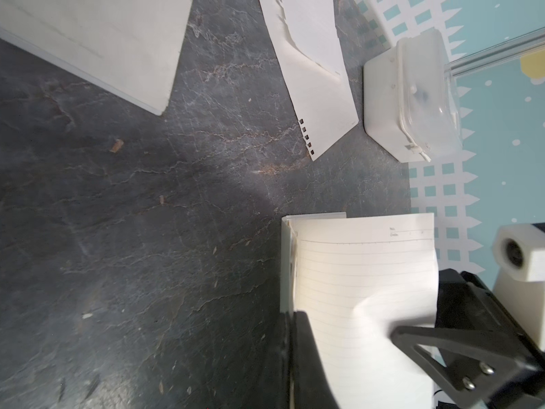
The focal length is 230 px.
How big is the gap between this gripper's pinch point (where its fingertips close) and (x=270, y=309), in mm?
141

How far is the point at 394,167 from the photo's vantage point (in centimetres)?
55.1

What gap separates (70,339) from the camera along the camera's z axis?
127 mm

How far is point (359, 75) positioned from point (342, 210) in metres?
0.258

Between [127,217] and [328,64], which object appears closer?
[127,217]

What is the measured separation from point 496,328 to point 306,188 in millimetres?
208

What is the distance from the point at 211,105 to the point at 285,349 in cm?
17.7

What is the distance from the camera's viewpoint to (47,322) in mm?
122

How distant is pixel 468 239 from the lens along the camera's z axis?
2.002 ft

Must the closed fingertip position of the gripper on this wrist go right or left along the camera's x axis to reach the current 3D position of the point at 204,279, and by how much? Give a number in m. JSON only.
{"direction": "left", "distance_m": 0.058}

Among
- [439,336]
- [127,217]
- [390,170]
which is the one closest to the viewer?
[127,217]

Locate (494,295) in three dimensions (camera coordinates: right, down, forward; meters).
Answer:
(0.209, 0.080, 0.201)

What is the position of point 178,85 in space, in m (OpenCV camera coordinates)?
(-0.069, -0.083, 0.172)

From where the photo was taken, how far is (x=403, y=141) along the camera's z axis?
43.1 cm

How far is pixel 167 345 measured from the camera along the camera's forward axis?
0.160 m

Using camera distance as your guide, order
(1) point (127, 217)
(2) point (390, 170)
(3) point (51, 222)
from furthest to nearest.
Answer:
(2) point (390, 170), (1) point (127, 217), (3) point (51, 222)

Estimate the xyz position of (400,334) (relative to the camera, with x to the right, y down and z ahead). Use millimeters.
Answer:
(103, 98, 179)

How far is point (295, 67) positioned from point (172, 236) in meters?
0.228

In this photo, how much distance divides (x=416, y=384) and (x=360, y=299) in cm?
9.9

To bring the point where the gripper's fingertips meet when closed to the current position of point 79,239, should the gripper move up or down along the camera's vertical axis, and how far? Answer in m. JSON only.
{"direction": "up", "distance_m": 0.031}

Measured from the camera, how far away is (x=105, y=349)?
13.7 centimetres

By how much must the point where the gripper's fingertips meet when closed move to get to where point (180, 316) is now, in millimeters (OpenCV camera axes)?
(-70, 25, 70)

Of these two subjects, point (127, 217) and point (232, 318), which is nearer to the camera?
point (127, 217)

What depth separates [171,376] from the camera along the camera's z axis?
0.529 ft

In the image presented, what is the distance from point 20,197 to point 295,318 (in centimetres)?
13.8

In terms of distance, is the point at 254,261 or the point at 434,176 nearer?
the point at 254,261

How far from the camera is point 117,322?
142mm
